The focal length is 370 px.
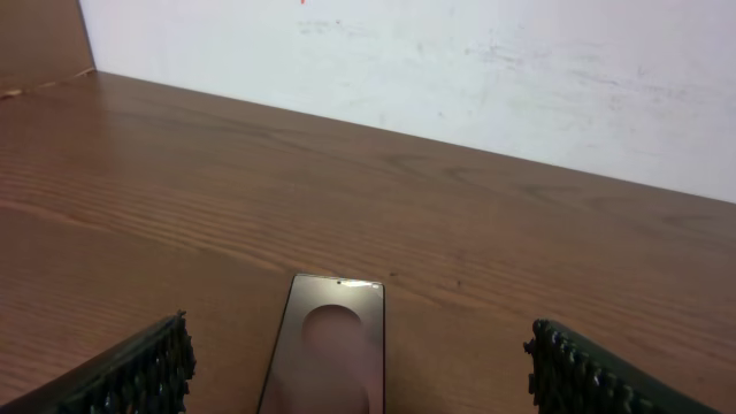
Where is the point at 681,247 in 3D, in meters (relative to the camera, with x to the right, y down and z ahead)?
(0.390, 0.050, 0.465)

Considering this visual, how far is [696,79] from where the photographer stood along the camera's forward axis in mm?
521

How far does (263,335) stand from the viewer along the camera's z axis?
0.881 ft

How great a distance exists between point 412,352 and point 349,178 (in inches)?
9.60

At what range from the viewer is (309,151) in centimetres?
50.9

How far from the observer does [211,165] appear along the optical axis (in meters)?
0.441

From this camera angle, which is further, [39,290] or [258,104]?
[258,104]

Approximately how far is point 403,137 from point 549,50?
24.0cm

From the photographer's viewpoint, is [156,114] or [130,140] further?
[156,114]

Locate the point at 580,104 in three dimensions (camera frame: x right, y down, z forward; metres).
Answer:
(0.314, -0.156, 0.557)

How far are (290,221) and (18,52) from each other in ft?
1.521

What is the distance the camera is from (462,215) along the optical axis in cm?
44.1

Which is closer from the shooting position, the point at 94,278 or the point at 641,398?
the point at 641,398

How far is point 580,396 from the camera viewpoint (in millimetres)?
77

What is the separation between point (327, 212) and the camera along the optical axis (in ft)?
1.317

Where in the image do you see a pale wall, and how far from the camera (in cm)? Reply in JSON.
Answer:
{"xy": [461, 58], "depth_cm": 54.2}

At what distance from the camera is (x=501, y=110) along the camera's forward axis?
22.72 inches

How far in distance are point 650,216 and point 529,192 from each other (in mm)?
177
